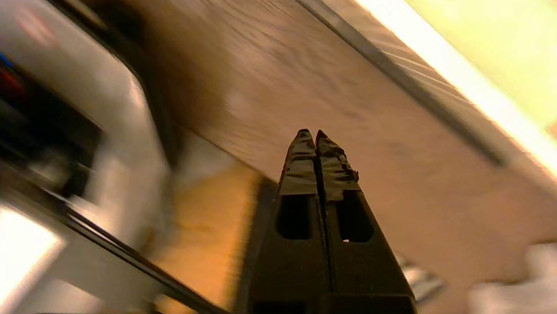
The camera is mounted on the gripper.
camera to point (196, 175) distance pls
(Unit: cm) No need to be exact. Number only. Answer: 72
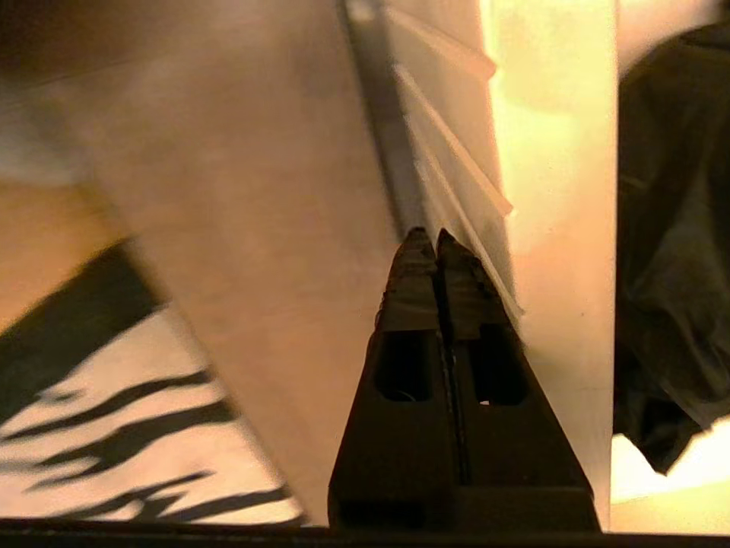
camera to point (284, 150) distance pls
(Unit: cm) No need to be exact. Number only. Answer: 50
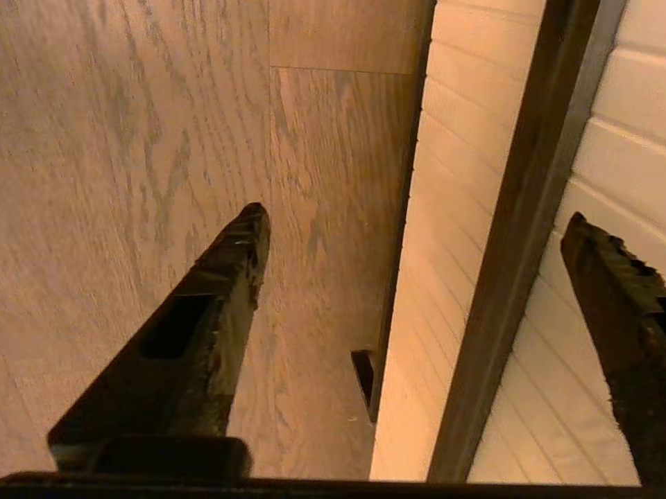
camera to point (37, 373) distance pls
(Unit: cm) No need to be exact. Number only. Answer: 50
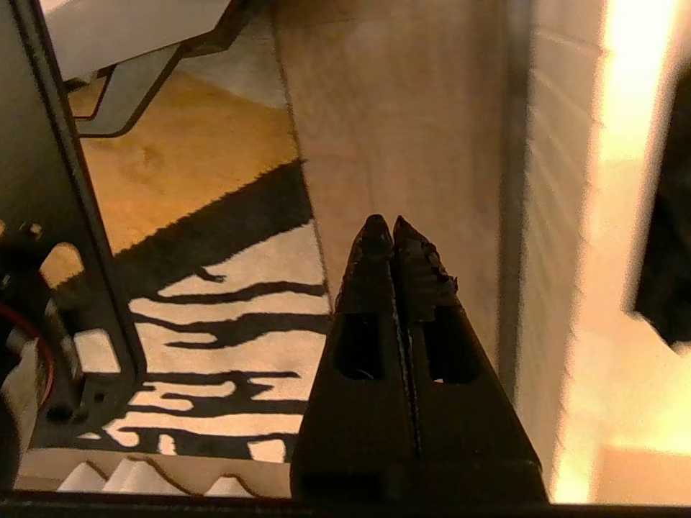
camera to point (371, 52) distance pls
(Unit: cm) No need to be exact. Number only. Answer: 54
